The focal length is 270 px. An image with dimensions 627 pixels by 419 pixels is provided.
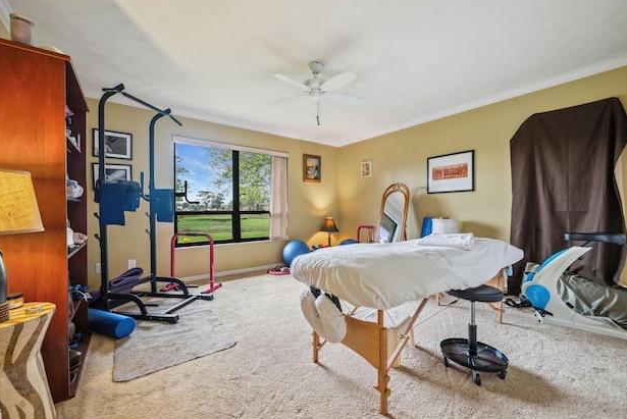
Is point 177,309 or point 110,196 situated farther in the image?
point 177,309

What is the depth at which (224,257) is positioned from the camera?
166 inches

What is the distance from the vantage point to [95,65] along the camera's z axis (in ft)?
8.42

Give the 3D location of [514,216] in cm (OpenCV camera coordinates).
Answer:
(235, 8, 311)

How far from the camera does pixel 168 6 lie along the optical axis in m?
1.80

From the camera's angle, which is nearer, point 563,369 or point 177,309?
point 563,369

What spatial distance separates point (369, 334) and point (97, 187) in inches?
101

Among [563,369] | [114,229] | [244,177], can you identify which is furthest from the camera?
[244,177]

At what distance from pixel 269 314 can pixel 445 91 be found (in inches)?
125

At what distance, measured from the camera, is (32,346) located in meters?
1.19

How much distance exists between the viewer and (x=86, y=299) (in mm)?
2068

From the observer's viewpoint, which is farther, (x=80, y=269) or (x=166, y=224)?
(x=166, y=224)

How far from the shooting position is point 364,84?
2.93 metres

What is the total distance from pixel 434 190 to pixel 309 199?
222cm

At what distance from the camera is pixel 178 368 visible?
1.79 metres

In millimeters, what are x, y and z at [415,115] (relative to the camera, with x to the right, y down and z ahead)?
(1516, -1392, 3951)

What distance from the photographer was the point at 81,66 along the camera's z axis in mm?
2582

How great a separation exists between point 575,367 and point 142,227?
4.39m

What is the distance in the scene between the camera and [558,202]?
283cm

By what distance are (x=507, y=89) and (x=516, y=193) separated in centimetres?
121

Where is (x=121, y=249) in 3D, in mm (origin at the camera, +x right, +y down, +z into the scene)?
(-2393, 496, 3377)

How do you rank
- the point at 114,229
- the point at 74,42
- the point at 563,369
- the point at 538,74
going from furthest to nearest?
the point at 114,229 > the point at 538,74 > the point at 74,42 > the point at 563,369

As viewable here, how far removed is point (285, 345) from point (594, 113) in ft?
11.9
